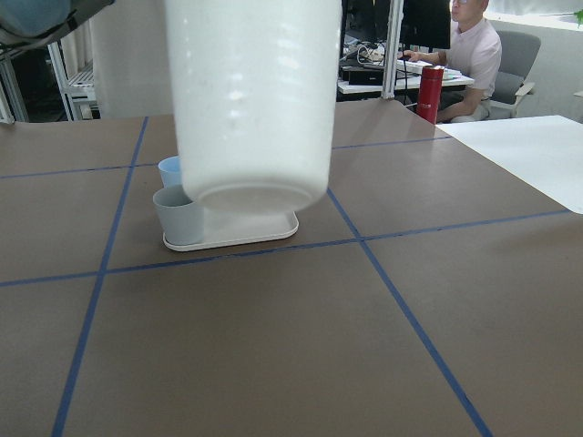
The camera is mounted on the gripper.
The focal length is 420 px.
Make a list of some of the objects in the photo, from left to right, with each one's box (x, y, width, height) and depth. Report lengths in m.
1. gray cup: [153, 185, 51, 61]; 0.633 m
2. white tray: [163, 209, 136, 42]; 0.718 m
3. red bottle: [416, 66, 29, 58]; 1.292 m
4. white desk: [438, 116, 145, 97]; 1.258 m

